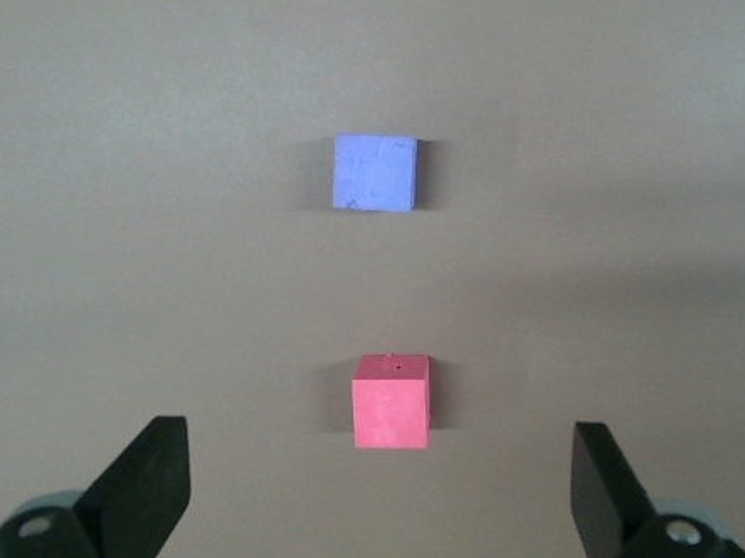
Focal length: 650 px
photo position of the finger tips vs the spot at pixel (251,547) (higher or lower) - Higher.
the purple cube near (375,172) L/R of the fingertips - Left.
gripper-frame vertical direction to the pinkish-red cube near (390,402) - Down.
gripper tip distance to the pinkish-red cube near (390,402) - 376 millimetres.
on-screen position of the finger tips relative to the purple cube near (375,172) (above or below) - Below.
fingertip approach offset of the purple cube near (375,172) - 350 millimetres.
